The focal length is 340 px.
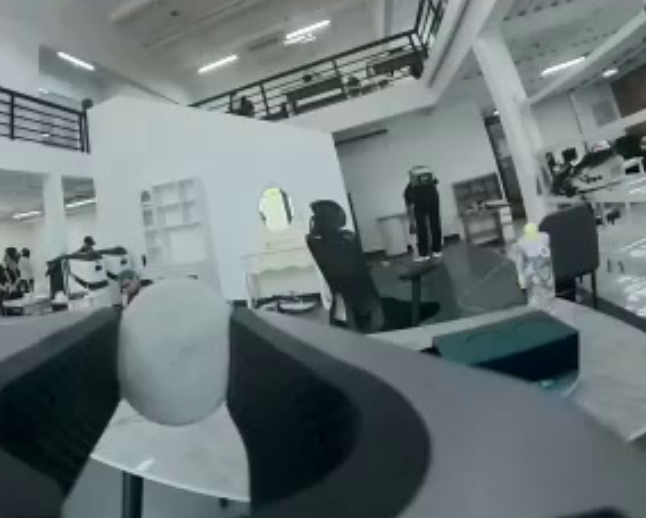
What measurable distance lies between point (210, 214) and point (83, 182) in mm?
2670

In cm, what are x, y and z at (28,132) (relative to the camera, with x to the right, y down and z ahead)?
(-442.7, -171.4, 365.6)

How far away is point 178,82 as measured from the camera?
7703mm

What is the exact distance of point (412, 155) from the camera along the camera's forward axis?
6.733 metres

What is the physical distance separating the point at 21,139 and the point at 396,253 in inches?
270.00

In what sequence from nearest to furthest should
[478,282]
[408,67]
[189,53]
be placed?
[478,282] → [408,67] → [189,53]

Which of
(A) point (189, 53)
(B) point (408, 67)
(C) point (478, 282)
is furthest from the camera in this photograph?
(A) point (189, 53)

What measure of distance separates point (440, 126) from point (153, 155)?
539.1cm

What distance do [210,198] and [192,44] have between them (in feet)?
16.804

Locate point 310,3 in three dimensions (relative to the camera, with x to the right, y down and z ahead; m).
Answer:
(0.147, -5.915, 6.843)

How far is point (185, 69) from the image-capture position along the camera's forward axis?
7.824 m

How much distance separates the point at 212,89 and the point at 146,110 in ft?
13.475

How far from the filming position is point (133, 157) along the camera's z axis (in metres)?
4.745

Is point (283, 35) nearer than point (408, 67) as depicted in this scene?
No

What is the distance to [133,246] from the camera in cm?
493.8

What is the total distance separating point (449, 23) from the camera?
3351 mm

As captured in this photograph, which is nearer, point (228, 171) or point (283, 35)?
point (228, 171)

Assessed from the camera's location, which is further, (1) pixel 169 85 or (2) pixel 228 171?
(1) pixel 169 85

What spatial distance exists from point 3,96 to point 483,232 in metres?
8.716

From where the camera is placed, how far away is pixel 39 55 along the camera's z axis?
3891 mm

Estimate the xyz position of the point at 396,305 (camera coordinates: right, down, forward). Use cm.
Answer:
(48.5, 30.8, 245.9)

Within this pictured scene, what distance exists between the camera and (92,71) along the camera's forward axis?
5.142 metres

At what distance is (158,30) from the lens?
5.973m
